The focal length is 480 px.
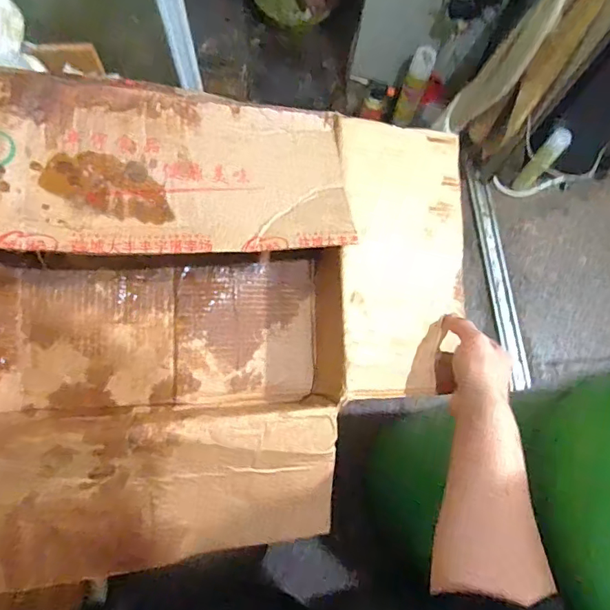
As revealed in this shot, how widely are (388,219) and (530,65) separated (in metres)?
0.915

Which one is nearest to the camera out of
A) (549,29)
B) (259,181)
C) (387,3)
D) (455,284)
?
(259,181)

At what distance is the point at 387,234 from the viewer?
528 millimetres

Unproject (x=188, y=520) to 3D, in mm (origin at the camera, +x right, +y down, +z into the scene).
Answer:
(-120, 221, 490)

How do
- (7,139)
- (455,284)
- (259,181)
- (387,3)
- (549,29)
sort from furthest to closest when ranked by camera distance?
(387,3) → (549,29) → (455,284) → (259,181) → (7,139)

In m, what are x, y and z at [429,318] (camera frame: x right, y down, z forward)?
(0.142, 0.015, 0.540)

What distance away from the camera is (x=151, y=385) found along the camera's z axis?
20.53 inches

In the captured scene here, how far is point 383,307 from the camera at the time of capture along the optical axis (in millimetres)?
518

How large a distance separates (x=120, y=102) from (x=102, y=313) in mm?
216

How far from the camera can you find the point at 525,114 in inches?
50.84

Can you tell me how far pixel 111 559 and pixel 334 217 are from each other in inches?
16.04

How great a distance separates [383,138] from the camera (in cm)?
54.0

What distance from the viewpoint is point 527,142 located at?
54.61 inches

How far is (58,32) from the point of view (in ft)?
4.334

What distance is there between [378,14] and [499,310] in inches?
36.35

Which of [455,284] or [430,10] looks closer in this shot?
[455,284]

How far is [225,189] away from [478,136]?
1.263m

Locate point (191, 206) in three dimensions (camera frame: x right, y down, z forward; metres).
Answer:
(-0.107, -0.092, 0.446)

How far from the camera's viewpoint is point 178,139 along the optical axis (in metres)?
0.456

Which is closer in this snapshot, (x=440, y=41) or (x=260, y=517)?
(x=260, y=517)

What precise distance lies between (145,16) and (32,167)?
4.228 ft

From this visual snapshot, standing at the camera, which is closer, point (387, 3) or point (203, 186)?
point (203, 186)

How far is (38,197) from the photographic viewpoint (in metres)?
0.397
